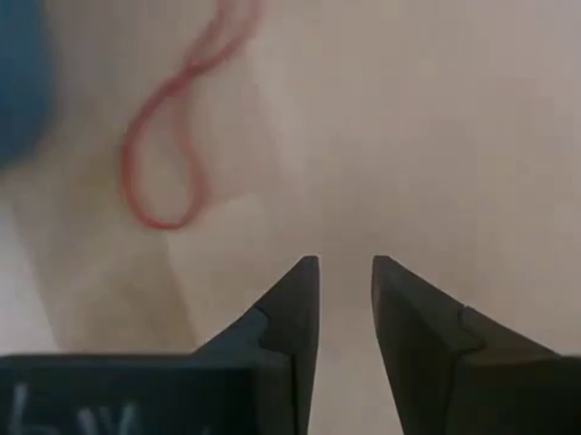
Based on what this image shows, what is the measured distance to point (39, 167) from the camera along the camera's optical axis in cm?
13.6

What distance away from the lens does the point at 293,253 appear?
0.435 ft

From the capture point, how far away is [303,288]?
8.5cm

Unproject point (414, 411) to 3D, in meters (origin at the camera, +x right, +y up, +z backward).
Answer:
(0.024, -0.038, -0.076)

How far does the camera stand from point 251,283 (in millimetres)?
134

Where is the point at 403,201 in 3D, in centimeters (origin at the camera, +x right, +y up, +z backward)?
(3.8, 0.5, -13.0)

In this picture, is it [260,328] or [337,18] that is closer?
[260,328]

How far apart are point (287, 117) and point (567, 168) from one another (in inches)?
3.72

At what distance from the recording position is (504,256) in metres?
0.129

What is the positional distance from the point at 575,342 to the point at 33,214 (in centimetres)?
19.0

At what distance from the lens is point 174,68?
13.2cm

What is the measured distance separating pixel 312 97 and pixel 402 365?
8.8cm

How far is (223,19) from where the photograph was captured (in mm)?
131

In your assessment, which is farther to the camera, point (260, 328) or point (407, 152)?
point (407, 152)

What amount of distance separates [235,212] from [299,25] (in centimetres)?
6.6

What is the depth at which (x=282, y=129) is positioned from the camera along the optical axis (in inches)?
5.17

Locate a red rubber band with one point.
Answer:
(164, 145)
